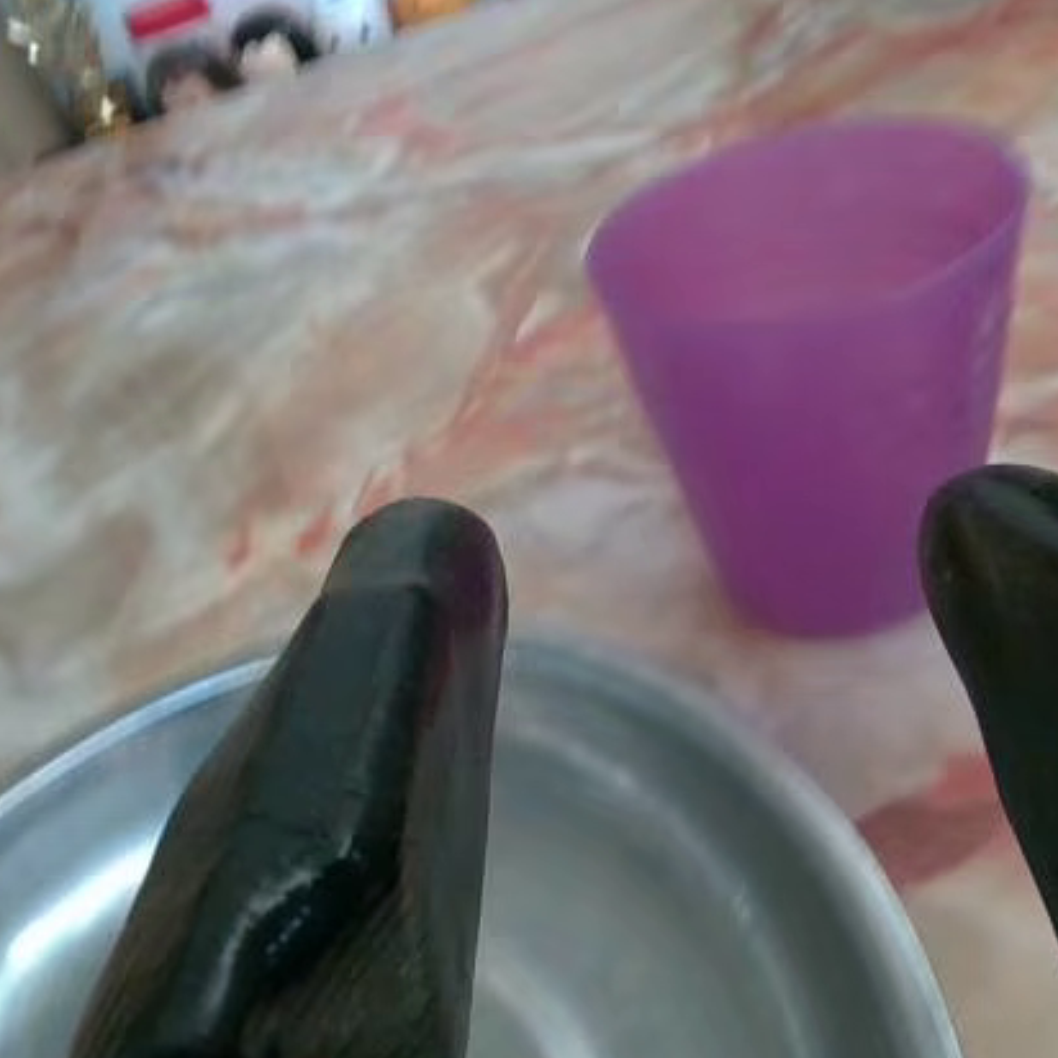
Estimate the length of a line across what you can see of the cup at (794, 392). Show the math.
Actual span ≈ 5.9 cm
Opposite edges: (664, 447), (1012, 302)
Apparent span = √((1012 - 664)² + (447 - 302)²) = 377 px
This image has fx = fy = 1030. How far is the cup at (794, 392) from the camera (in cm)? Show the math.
Depth = focal length × actual span / apparent span = 1030 × 5.9 / 377 = 16.1 cm
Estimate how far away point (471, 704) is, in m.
0.077
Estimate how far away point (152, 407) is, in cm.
37.0
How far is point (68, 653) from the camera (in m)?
0.268
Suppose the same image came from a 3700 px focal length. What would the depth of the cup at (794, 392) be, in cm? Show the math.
Depth = focal length × actual span / apparent span = 3700 × 5.9 / 377 = 57.9 cm
